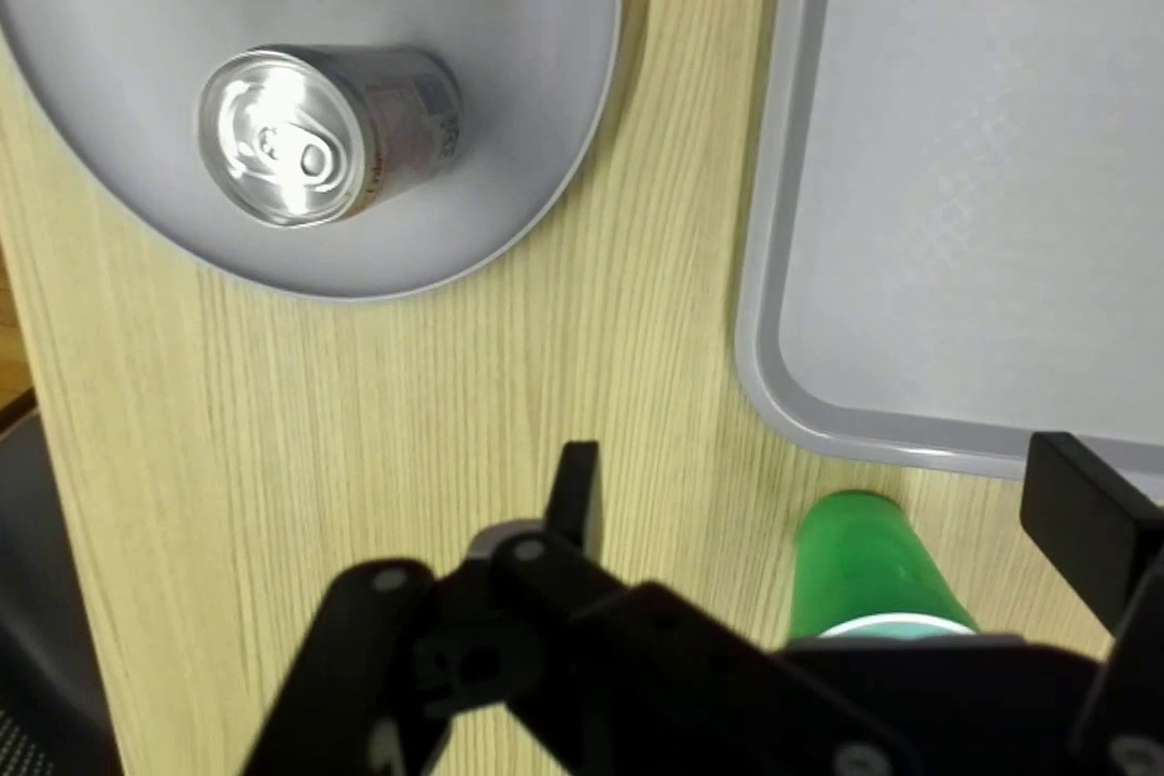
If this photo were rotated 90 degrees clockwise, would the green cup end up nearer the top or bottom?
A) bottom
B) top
A) bottom
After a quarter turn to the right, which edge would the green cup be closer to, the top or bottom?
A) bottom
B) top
A) bottom
